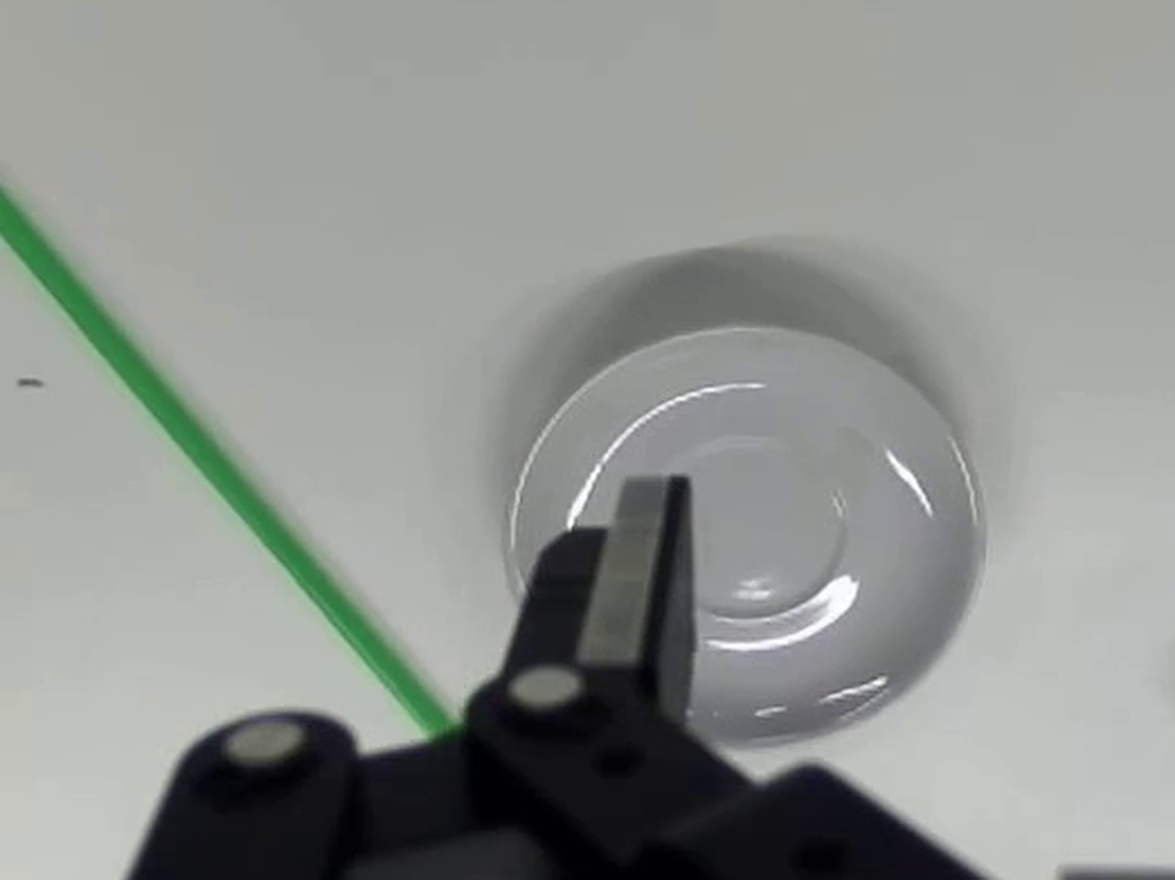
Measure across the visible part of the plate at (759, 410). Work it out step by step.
Actual size ≈ 14.3 cm
Opposite edges: (586, 384), (932, 658)
Size in the image = √((932 - 586)² + (658 - 384)²) = 441 px
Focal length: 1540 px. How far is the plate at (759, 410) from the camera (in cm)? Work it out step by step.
Depth = focal length × actual size / size in the image = 1540 × 14.3 / 441 = 49.9 cm
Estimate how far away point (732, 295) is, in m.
0.453
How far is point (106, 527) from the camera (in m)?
0.472
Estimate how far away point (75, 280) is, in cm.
44.3
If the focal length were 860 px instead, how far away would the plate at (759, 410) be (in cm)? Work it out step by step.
Depth = focal length × actual size / size in the image = 860 × 14.3 / 441 = 27.9 cm
